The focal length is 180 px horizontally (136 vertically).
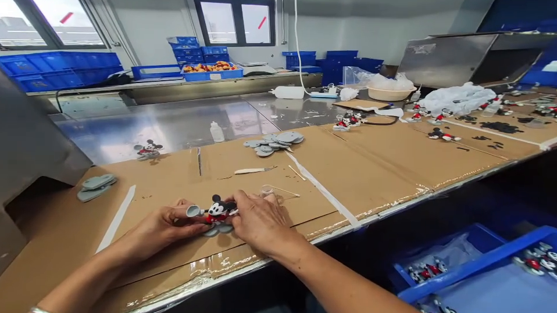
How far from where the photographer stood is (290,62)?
116.73 inches

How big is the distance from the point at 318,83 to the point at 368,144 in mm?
1177

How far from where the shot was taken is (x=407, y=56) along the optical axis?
972 mm

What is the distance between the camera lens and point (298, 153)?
51.1cm

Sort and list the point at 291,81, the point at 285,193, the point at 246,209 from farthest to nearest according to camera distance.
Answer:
the point at 291,81, the point at 285,193, the point at 246,209

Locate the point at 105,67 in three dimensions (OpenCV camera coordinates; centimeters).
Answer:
(-117.1, -79.6, 111.7)

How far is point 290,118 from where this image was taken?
1.12 metres

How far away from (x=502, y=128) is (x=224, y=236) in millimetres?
994

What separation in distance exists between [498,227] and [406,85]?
3.510ft

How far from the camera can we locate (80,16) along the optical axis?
8.935 ft

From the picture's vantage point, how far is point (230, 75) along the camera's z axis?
111.7cm

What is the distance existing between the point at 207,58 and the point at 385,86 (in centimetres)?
258.8

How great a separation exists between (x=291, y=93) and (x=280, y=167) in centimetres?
77.1

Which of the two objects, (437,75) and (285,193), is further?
(437,75)

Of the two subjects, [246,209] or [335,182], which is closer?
[246,209]

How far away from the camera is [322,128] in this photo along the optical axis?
63.5cm

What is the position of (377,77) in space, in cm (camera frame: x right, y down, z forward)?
(53.4, -56.4, 90.9)

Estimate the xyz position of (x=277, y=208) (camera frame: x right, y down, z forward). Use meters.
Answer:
(-0.001, 0.108, 0.313)

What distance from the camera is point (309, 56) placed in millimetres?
2773

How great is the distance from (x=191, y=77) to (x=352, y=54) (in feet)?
10.57

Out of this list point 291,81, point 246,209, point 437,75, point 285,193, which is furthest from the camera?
point 291,81

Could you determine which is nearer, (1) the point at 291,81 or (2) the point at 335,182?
(2) the point at 335,182

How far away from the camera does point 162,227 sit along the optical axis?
28.0 centimetres
